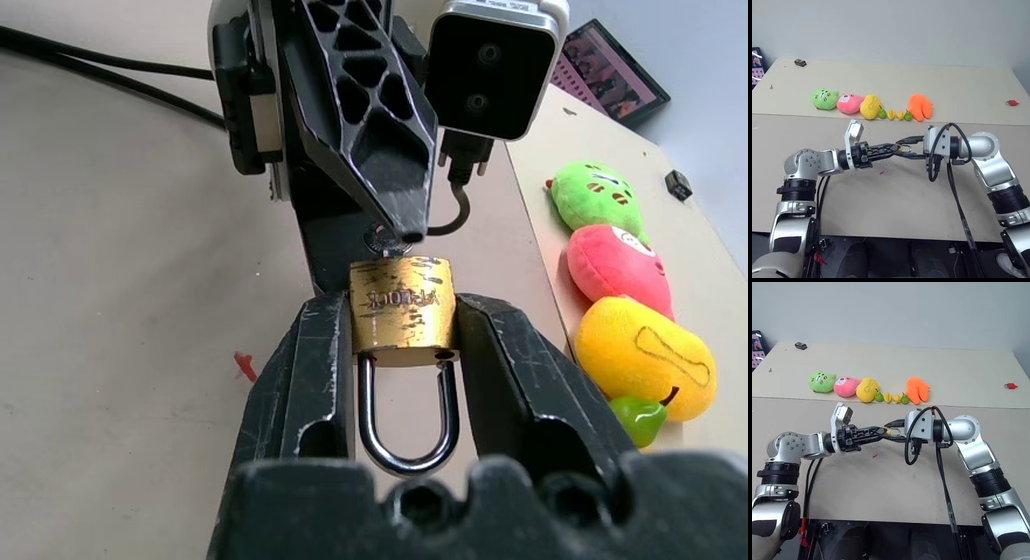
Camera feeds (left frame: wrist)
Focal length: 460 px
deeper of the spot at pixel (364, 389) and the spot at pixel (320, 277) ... The spot at pixel (320, 277).
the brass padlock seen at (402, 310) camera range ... 3.7 inches.
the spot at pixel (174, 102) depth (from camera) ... 10.4 inches.
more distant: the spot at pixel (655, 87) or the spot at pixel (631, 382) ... The spot at pixel (655, 87).
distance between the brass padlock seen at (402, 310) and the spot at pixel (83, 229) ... 6.6 inches.
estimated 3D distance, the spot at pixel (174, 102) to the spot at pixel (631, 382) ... 12.6 inches.
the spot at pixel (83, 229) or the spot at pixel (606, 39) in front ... The spot at pixel (83, 229).
